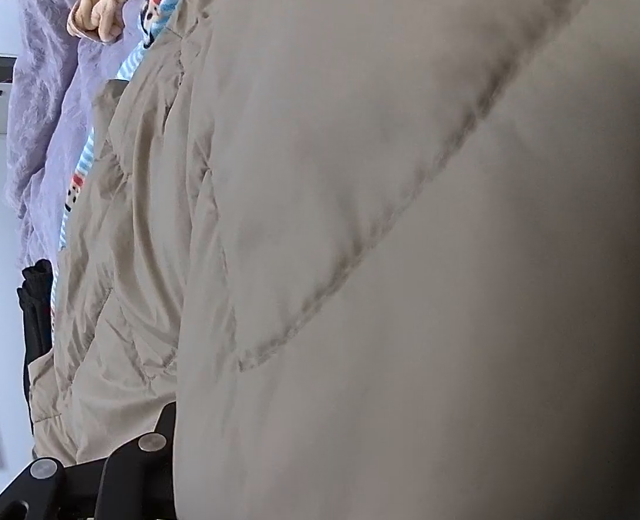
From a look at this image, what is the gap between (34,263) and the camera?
2.345 feet

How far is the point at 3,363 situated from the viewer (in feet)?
4.20

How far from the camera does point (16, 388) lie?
1.27 m

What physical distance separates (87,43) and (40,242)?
48.6cm

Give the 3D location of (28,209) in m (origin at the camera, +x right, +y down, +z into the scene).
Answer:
(-0.786, -0.157, 0.748)

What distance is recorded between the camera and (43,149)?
713 mm

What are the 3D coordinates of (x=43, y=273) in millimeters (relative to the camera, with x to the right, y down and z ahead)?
(-588, 21, 610)

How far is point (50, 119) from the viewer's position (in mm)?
666

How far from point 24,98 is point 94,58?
0.39m

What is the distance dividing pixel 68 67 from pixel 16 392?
1.64 metres

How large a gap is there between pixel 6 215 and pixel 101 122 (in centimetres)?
237.6

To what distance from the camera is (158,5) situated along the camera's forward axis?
274 millimetres

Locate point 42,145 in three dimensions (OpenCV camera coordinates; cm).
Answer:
(-70.0, -32.1, 70.2)

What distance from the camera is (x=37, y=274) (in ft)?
1.97

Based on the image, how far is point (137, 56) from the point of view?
31.3cm

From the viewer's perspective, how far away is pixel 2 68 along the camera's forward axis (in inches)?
49.77
